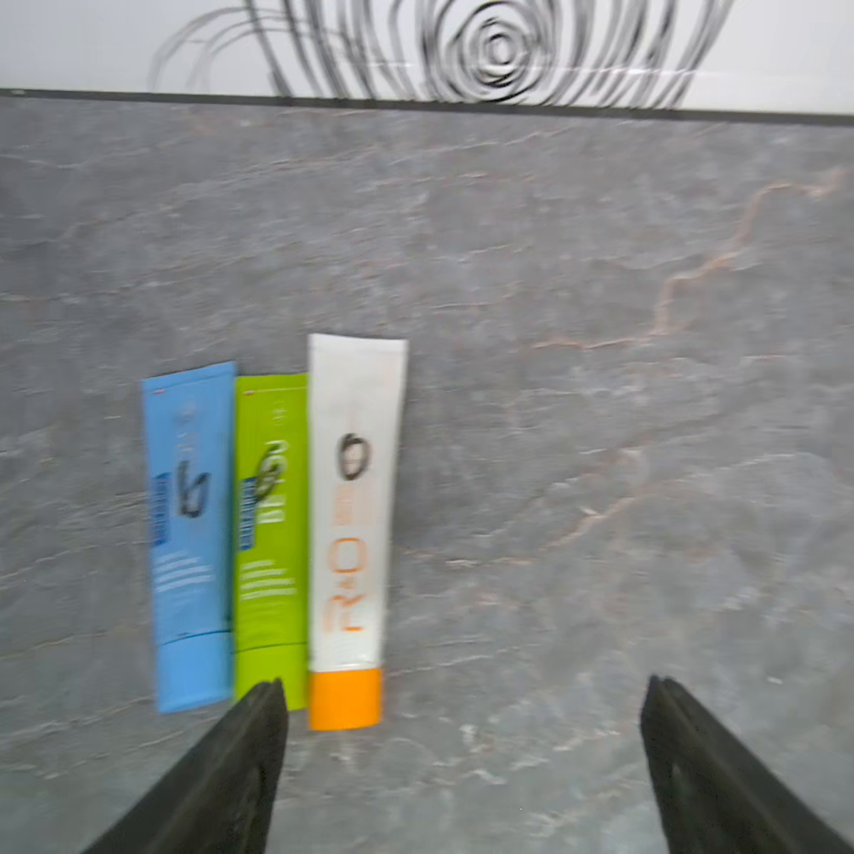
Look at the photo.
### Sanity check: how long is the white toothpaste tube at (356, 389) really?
171 mm

